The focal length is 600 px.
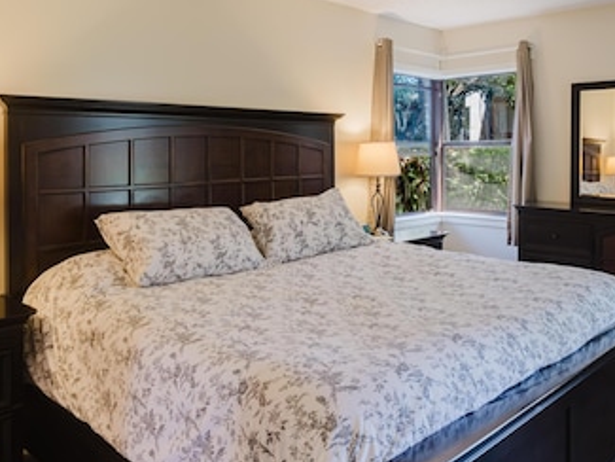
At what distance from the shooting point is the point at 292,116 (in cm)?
415

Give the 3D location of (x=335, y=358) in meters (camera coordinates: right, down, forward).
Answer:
(0.09, 0.37, 1.77)

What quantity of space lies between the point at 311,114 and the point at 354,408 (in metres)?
3.05

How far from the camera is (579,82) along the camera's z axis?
4512 mm

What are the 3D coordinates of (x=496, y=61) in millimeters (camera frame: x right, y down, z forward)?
(1677, -1499, 5058)

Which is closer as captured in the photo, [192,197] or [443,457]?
[443,457]

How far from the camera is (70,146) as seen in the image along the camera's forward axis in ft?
10.7

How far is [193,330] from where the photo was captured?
2.14 metres

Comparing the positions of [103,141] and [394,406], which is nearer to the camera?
[394,406]

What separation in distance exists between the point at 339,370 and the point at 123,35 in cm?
265

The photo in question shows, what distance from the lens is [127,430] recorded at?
212cm

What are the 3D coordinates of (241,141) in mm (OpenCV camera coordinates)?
(-404, -580, 3917)

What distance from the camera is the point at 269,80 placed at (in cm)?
423

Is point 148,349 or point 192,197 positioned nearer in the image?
point 148,349

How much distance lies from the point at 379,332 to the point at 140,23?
251 centimetres

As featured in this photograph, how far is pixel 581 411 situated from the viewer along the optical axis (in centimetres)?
210

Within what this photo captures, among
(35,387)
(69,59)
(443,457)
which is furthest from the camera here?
(69,59)

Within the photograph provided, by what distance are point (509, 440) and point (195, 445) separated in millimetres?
913

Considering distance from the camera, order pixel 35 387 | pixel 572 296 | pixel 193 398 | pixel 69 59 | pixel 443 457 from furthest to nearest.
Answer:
pixel 69 59 > pixel 35 387 > pixel 572 296 > pixel 193 398 > pixel 443 457

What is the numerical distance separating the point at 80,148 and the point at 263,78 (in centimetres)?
140

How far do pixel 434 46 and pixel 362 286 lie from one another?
341 cm

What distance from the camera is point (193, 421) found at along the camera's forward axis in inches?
71.8

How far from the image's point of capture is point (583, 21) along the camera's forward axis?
446cm
